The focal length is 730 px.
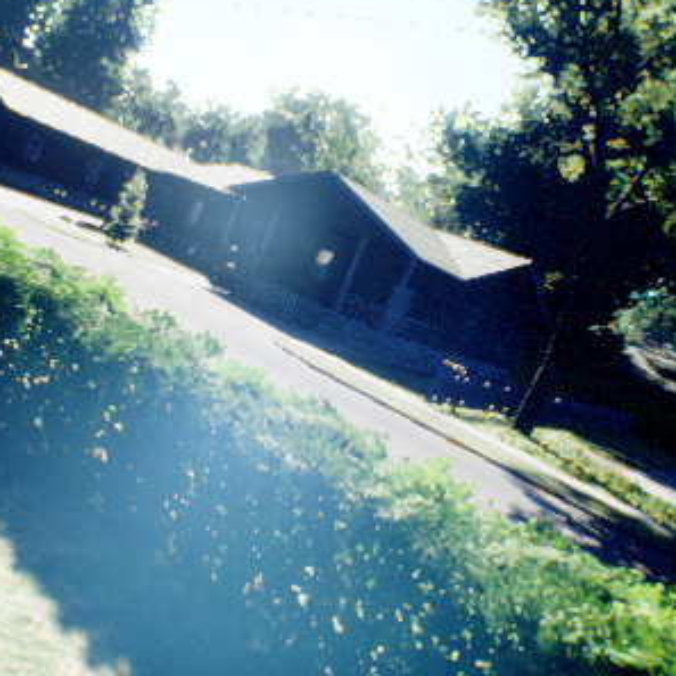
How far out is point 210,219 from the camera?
42.4 meters

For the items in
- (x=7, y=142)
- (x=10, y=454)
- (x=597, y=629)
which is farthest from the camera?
(x=7, y=142)

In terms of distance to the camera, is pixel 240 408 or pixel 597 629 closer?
pixel 597 629

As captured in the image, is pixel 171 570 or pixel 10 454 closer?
pixel 171 570

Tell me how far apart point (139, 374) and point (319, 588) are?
100 inches

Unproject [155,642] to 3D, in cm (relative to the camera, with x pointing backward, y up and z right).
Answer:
(-529, -223, -136)

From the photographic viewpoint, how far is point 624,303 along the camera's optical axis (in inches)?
2181

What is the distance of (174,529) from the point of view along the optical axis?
6.41 metres

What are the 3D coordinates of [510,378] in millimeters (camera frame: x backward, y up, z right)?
(-53395, -2762, 11762)

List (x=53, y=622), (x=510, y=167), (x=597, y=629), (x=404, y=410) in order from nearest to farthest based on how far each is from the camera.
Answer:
(x=597, y=629) < (x=53, y=622) < (x=404, y=410) < (x=510, y=167)

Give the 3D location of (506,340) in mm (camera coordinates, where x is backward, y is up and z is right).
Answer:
(-40978, -32, 8812)

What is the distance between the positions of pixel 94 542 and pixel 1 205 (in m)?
27.6

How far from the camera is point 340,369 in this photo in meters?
22.6

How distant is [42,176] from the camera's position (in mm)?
45931

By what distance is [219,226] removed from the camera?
1652 inches

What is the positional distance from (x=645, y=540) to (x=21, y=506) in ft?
46.1

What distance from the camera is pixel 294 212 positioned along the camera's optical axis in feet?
108

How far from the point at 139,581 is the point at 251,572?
113cm

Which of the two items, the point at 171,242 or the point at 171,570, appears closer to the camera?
the point at 171,570

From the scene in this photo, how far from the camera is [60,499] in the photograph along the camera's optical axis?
6.72m

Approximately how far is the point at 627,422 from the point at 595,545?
36079 mm

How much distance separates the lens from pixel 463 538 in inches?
196

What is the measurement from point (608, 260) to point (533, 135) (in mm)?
9741
